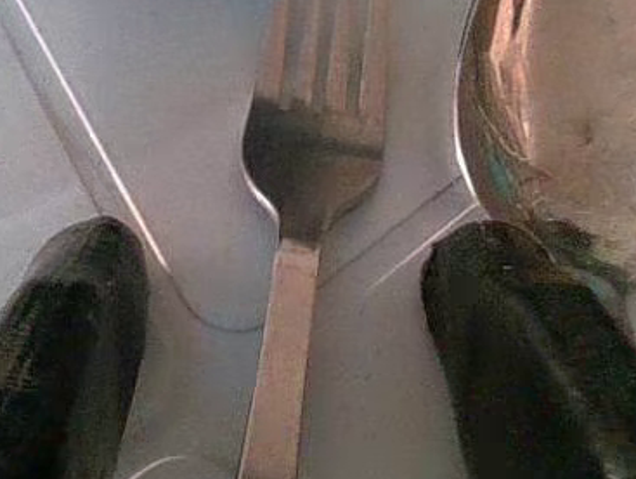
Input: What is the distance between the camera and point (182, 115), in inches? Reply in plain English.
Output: 5 inches or so.
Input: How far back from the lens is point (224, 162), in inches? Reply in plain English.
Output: The camera is 4 inches from point (224, 162).
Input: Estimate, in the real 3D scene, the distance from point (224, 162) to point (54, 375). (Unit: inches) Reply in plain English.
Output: Close to 2 inches.
